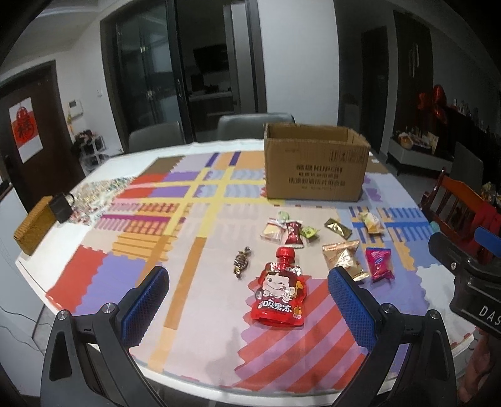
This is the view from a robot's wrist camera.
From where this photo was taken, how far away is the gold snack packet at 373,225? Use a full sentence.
The estimated depth of the gold snack packet at 373,225 from the camera is 33.0 cm.
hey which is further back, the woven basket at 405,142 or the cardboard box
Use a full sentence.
Looking at the woven basket at 405,142 and the cardboard box, the one further back is the woven basket.
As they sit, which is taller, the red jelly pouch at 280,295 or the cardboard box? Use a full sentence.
The one that's taller is the cardboard box.
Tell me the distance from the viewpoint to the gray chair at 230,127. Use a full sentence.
The distance from the camera to the gray chair at 230,127 comes out to 84.9 cm.
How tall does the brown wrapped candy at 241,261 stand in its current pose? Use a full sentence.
In this pose, the height of the brown wrapped candy at 241,261 is 1.8 cm.
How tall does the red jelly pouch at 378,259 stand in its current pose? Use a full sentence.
As it sits, the red jelly pouch at 378,259 is 3.0 cm tall.
